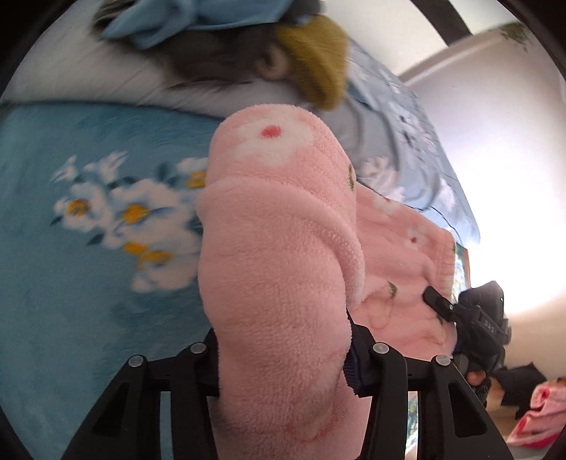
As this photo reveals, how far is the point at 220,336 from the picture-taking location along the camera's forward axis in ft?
0.231

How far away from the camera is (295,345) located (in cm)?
6.5

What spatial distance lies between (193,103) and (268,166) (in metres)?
0.175

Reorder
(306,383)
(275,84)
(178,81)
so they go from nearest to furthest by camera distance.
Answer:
1. (306,383)
2. (178,81)
3. (275,84)

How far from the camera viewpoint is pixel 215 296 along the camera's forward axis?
71mm

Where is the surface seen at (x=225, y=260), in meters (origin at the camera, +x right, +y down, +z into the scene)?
(-0.020, 0.005, 0.073)

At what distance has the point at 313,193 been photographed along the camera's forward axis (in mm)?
84

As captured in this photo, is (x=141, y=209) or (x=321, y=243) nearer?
(x=321, y=243)

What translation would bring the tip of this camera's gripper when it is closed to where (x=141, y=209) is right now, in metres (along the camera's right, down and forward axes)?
(-0.116, -0.065, 0.021)

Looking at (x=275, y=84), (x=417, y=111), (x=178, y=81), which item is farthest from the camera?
(x=417, y=111)

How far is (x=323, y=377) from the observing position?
6.6 cm

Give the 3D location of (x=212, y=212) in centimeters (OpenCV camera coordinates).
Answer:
(-2.7, -1.3, 8.0)

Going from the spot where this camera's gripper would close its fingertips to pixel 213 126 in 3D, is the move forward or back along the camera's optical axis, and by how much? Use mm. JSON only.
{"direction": "forward", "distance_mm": 69}

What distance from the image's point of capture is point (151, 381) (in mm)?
60

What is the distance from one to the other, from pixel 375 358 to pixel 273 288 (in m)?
0.049

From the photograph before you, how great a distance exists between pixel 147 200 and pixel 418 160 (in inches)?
18.35

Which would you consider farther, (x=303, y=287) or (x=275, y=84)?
(x=275, y=84)

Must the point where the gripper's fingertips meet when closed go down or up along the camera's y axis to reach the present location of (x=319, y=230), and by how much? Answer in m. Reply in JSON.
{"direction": "up", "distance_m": 0.040}

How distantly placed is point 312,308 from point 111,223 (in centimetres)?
16.6

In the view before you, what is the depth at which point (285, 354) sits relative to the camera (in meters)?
0.064

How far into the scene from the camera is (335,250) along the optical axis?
8.4 centimetres

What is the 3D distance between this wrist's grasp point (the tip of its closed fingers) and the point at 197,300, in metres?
0.073

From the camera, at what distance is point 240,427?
2.23 inches

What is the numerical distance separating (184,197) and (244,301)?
0.463ft

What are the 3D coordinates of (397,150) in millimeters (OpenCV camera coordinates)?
(205, -173, 331)

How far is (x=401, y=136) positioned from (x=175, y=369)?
455 mm

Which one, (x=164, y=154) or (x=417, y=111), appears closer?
(x=164, y=154)
